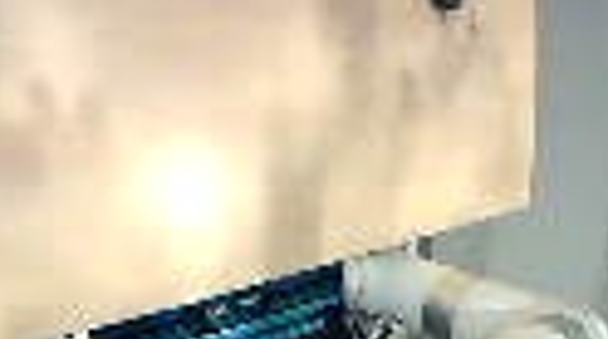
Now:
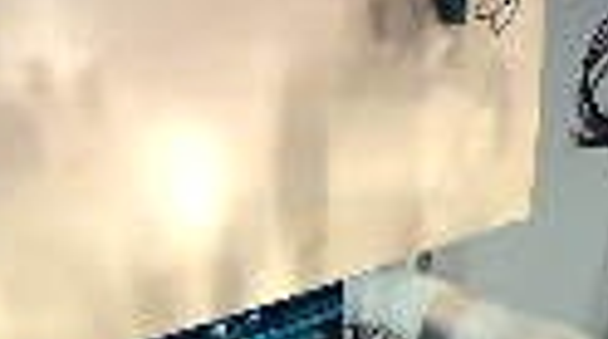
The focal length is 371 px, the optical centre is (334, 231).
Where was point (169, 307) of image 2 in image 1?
[162, 283]
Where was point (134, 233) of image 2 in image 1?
[130, 211]
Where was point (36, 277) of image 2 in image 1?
[31, 253]
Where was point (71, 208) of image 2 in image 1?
[67, 184]
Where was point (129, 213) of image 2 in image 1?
[125, 191]
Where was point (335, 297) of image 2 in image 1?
[334, 282]
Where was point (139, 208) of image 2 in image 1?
[135, 186]
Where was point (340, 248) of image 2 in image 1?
[337, 232]
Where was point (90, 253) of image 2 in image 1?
[85, 229]
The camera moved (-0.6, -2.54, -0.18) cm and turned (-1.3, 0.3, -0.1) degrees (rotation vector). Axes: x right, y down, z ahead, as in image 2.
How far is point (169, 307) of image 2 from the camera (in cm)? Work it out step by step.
Same point in image 1: (162, 283)
Lens distortion: too large to triangulate
Depth by eye ≈ 32.4 cm
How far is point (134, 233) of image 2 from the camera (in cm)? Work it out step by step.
Same point in image 1: (130, 211)
Lens distortion: too large to triangulate
Depth by eye ≈ 28.9 cm
